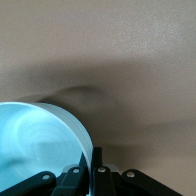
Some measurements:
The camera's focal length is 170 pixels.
depth at the bowl at (14, 144) (inches): 7.2
point (42, 159) depth estimate (inches): 7.4
lens-to-point (152, 13) distance (inches): 5.5
depth at point (33, 44) (inches): 6.2
